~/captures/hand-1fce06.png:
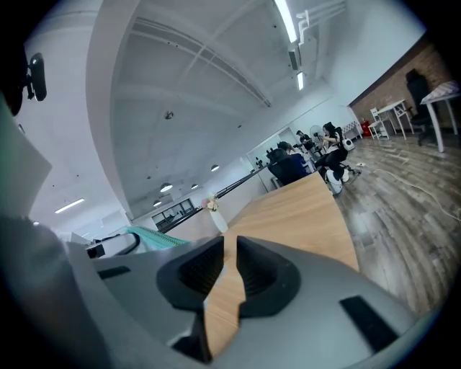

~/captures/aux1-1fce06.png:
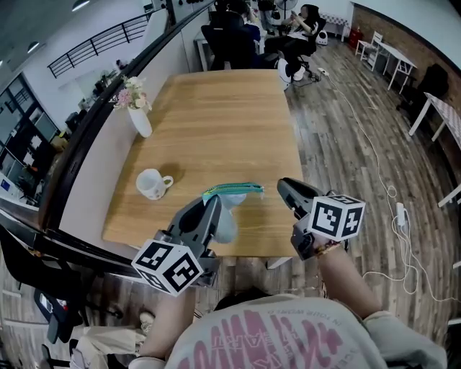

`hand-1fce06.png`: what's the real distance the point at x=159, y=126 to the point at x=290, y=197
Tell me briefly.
Roughly 12.1 feet in a straight line.
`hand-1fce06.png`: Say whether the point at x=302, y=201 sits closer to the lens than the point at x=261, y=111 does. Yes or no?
yes
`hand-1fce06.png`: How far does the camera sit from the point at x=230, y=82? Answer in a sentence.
I'd estimate 8.2 feet.
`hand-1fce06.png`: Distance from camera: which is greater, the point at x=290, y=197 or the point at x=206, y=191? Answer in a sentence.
The more distant is the point at x=206, y=191.
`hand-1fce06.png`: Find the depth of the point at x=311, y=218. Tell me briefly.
Estimated at 1.3 feet.
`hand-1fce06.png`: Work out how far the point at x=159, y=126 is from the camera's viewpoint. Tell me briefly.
8.9 feet from the camera.
